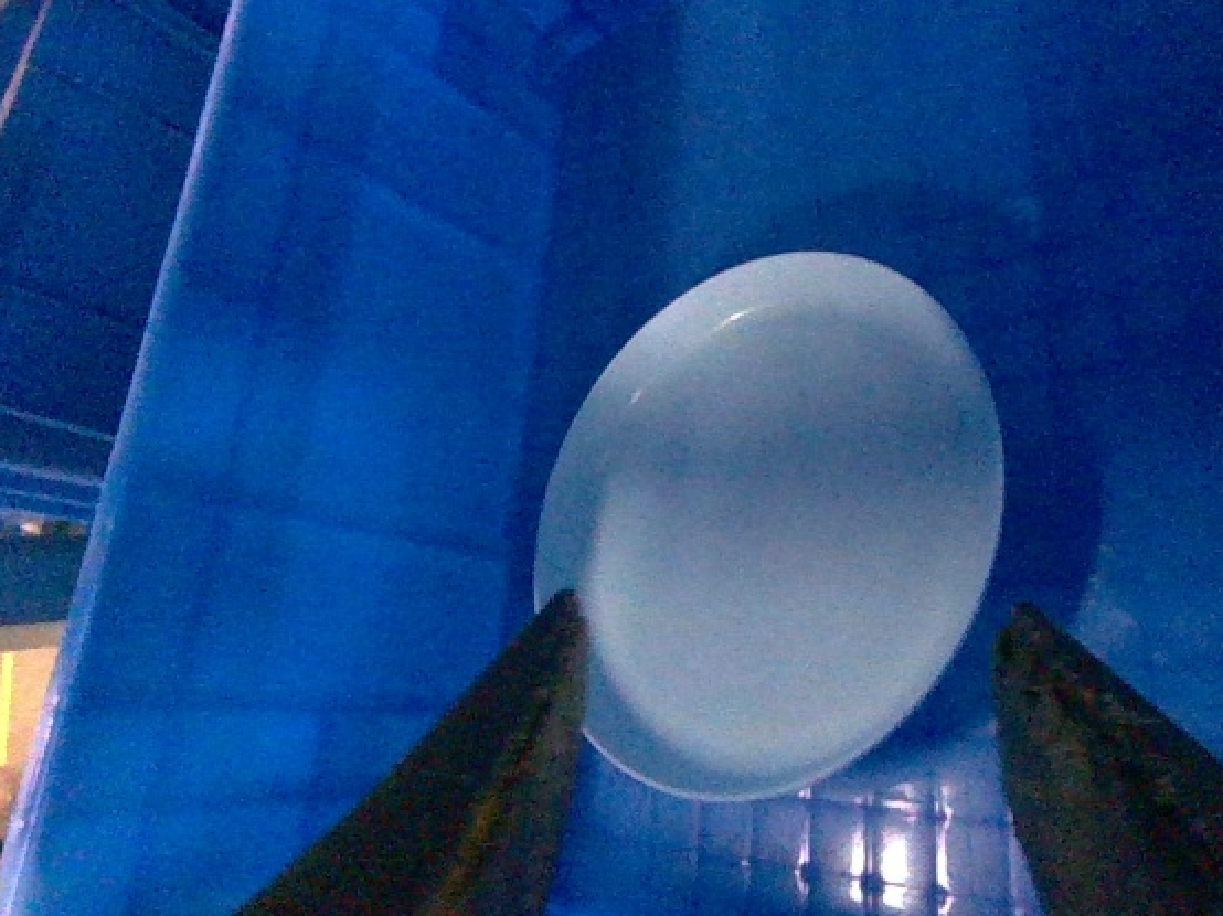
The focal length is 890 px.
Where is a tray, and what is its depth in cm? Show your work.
Pixel: (769, 522)
Edge pixels: (644, 780), (897, 272)
Size in the image = sqrt((897 - 644)^2 + (780 - 272)^2) = 568 px
True size: about 18.7 cm
Depth = focal length * true size / size in the image = 890 * 18.7 / 568 = 29.3 cm
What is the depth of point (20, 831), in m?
0.231
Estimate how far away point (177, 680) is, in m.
0.261
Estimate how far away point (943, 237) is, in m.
0.322
